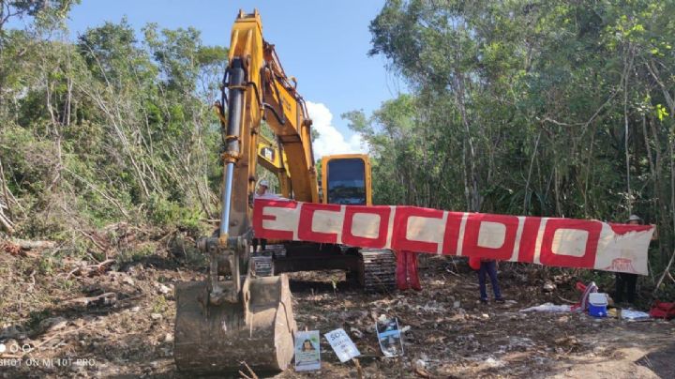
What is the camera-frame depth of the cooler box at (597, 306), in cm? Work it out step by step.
Edge pixels: (597, 292), (597, 317)
Actual span across the view ≈ 33.3 cm
Span in the image = 317 - 292 = 25 px
Focal length ≈ 500 px
Depth = focal length × actual span / span in the image = 500 × 33.3 / 25 = 666.0 cm
